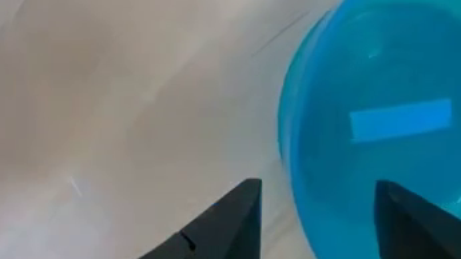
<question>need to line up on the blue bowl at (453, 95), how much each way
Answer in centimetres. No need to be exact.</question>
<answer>6 cm to the right, 1 cm up</answer>
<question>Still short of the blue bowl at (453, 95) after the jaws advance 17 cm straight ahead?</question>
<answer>no</answer>
